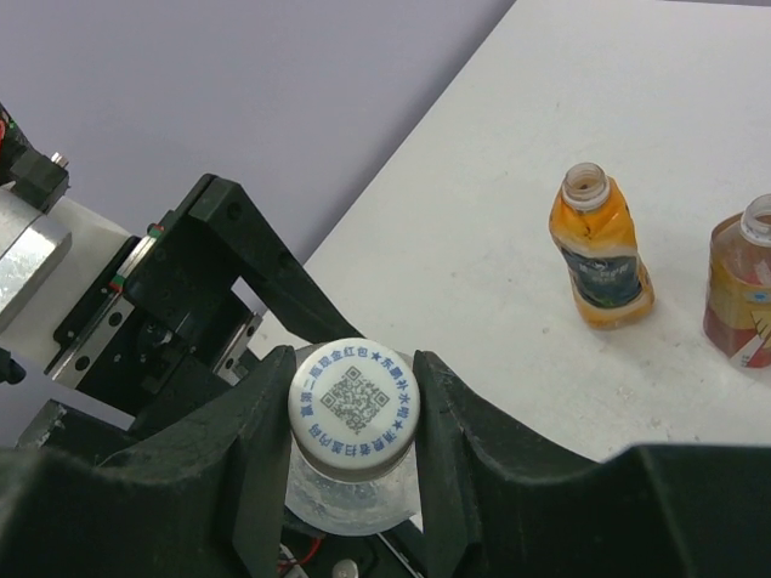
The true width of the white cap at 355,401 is 2.8 centimetres.
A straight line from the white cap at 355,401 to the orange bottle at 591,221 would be 31.5 centimetres long.
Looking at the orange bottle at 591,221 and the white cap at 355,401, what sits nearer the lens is the white cap.
